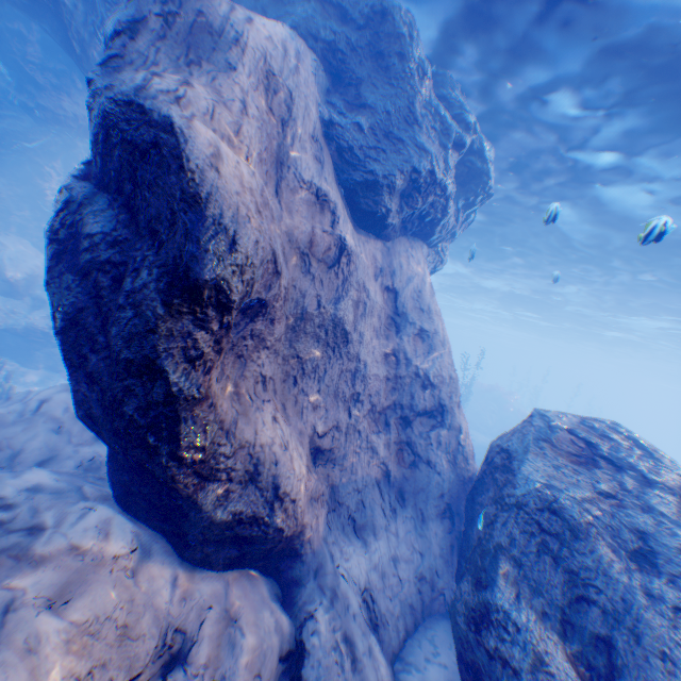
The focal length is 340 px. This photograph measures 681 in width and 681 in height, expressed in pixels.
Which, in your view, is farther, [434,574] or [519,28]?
[519,28]

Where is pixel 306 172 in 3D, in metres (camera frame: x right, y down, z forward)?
(-0.57, -2.85, 5.79)

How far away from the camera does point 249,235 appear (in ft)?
10.9

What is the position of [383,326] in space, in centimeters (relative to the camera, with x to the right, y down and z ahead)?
(96, -32, 762)

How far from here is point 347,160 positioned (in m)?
6.82

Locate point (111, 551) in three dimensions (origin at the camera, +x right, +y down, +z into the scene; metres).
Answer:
(-2.16, 1.99, 3.21)

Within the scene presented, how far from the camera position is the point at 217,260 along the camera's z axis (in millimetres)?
3068

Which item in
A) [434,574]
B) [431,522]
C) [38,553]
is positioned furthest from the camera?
[431,522]

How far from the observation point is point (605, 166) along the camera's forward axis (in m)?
10.2

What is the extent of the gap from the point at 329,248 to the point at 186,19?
346cm

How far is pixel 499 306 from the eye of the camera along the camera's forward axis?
36906 millimetres

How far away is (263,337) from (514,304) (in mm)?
34247

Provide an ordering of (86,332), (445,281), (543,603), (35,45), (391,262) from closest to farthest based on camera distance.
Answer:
(86,332) → (543,603) → (391,262) → (35,45) → (445,281)

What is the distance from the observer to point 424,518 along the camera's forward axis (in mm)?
6887

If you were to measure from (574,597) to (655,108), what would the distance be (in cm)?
1015

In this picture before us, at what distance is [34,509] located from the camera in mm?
3297

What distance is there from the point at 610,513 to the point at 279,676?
500 centimetres

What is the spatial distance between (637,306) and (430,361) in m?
23.0

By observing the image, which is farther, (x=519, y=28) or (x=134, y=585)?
(x=519, y=28)

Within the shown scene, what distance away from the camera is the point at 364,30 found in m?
7.20

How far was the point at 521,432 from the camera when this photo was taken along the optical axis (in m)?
6.52

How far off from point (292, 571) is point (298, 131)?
22.4 ft

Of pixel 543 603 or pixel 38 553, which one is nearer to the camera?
pixel 38 553
